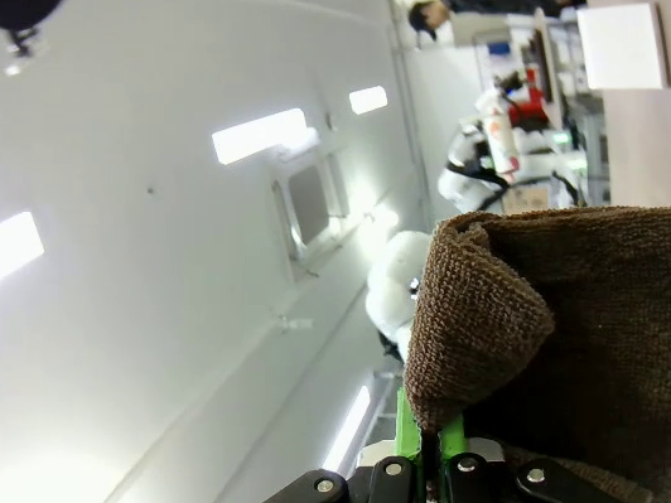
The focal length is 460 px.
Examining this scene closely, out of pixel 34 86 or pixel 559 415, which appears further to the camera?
pixel 34 86

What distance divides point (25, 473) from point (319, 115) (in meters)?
3.191

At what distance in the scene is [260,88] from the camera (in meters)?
2.899

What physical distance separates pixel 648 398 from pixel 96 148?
6.631ft

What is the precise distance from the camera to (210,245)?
7.777 feet

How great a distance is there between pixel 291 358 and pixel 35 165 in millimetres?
2007

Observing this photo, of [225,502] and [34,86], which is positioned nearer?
[34,86]

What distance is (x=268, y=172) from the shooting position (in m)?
2.912

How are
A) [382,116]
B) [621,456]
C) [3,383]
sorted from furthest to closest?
1. [382,116]
2. [3,383]
3. [621,456]

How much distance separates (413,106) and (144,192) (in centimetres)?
477.0

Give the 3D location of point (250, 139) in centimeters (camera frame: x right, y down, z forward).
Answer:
(-52.5, -69.7, 275.8)

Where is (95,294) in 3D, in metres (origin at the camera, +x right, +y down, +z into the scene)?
(-0.975, 0.163, 1.689)

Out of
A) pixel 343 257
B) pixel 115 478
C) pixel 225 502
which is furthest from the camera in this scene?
pixel 343 257

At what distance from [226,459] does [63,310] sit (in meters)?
1.239

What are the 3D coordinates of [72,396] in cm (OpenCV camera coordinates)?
(-102.6, 54.9, 152.4)

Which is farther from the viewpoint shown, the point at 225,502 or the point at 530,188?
the point at 530,188

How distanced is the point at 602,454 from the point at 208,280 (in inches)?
92.01

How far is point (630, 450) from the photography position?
0.114 meters

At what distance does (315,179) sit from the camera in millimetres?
3483

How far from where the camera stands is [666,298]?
0.106m

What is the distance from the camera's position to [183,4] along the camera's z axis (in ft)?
7.275

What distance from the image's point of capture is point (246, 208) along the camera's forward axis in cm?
268.0

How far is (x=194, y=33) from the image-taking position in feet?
7.583
